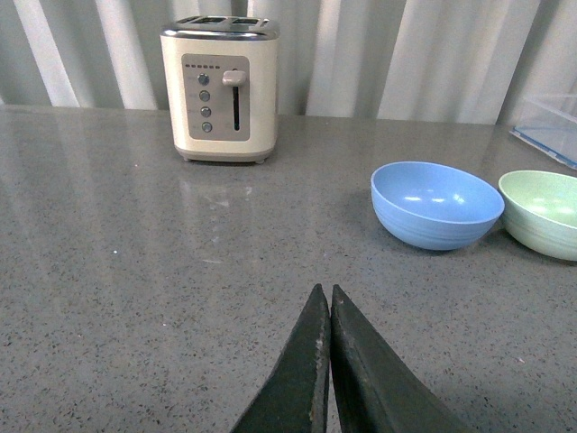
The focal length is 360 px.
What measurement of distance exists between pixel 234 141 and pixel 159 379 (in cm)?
34.0

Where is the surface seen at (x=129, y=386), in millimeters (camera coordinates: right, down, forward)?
(-106, 109, 237)

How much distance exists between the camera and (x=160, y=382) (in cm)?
24.0

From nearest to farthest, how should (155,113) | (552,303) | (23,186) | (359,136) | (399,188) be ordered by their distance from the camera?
1. (552,303)
2. (399,188)
3. (23,186)
4. (359,136)
5. (155,113)

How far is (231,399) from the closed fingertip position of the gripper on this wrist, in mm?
168

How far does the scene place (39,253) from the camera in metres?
0.350

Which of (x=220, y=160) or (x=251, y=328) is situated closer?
(x=251, y=328)

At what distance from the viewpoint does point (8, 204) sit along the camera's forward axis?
42.6cm

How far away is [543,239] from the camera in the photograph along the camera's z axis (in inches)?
13.72

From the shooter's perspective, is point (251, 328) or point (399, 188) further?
point (399, 188)

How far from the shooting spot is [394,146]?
641 mm

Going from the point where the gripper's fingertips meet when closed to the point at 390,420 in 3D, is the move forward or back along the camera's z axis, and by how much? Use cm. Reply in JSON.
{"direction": "back", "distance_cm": 4.4}

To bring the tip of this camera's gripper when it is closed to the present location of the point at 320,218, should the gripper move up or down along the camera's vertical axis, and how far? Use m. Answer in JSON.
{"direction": "up", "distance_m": 0.025}

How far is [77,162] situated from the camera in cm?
53.5

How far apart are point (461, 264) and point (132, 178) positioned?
1.398 feet

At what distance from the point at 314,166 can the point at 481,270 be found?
282 millimetres

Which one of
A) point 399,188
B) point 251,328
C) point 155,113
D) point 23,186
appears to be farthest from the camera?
point 155,113

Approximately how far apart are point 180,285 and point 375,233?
0.214 metres

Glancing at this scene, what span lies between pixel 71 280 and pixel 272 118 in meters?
0.323

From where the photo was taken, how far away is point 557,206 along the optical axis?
1.397ft

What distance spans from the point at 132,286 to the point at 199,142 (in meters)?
0.252

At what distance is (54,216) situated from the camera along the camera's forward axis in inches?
16.06

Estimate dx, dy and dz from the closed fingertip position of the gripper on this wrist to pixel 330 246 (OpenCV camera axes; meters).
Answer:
(0.035, 0.005, 0.275)

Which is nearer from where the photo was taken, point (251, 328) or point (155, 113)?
point (251, 328)

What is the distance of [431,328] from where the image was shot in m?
0.289

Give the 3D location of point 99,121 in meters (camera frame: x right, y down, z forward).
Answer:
(-0.370, -0.197, 0.701)

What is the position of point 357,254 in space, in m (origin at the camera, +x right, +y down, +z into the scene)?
(0.070, 0.034, 0.367)
